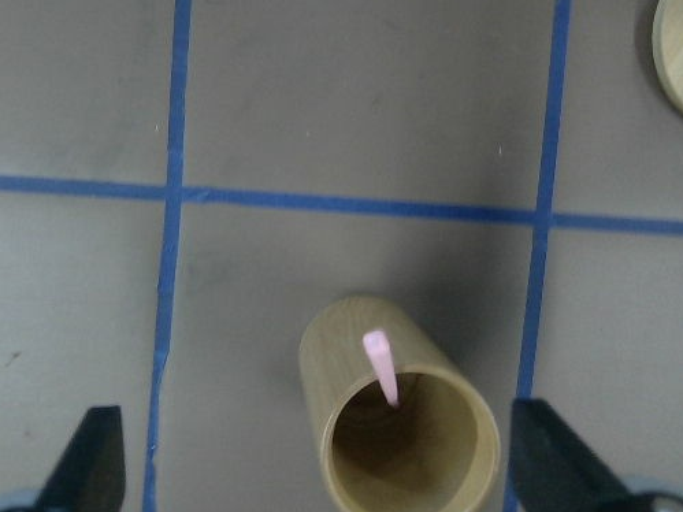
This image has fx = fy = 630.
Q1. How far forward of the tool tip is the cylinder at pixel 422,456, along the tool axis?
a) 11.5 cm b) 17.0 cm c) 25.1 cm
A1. b) 17.0 cm

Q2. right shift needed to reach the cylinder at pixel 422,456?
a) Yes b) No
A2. a) Yes

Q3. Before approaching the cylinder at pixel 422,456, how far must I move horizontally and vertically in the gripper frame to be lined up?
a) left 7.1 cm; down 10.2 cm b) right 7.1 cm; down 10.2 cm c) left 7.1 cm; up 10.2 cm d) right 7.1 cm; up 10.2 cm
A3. b) right 7.1 cm; down 10.2 cm

